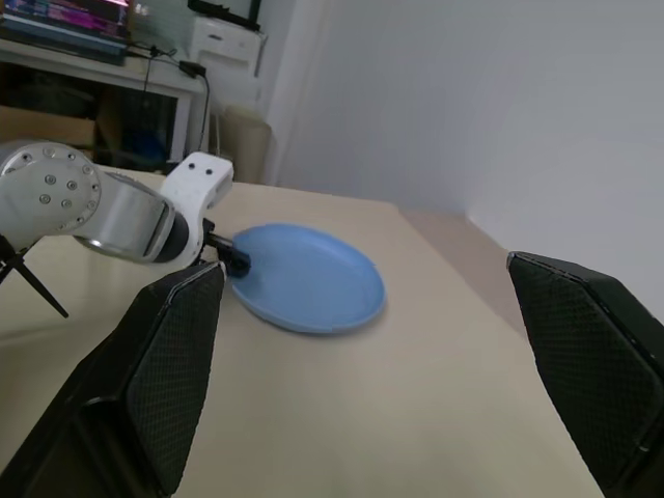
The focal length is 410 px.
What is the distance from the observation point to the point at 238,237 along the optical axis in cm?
48.1

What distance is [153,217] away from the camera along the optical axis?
298mm

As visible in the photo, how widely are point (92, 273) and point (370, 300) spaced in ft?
0.933

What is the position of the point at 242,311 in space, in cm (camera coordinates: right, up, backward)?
(-8.2, -6.2, -39.8)

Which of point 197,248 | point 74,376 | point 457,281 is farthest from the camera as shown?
point 457,281

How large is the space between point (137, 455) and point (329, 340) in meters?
0.349

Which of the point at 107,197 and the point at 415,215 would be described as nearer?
the point at 107,197

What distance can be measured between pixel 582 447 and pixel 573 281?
30 millimetres

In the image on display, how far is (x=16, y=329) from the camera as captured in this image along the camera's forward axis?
300mm

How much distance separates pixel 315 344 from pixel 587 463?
1.079 ft

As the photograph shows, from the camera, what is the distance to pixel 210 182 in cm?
35.8

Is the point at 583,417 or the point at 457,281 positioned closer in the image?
the point at 583,417

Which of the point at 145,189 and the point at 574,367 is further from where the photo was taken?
the point at 145,189

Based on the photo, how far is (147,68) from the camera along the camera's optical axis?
108.1cm

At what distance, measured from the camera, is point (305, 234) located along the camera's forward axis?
539 millimetres

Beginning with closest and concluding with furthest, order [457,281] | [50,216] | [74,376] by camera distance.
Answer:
[74,376]
[50,216]
[457,281]

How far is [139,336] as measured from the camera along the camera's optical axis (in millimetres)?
64

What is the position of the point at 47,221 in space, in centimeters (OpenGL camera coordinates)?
(-16.7, 1.6, -24.2)

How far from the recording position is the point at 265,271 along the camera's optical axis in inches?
18.15

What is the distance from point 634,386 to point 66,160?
28.1 centimetres

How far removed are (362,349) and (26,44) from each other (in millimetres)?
1032

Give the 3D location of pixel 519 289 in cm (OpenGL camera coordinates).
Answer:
(4.5, -1.0, -9.6)

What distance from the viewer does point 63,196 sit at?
0.799ft
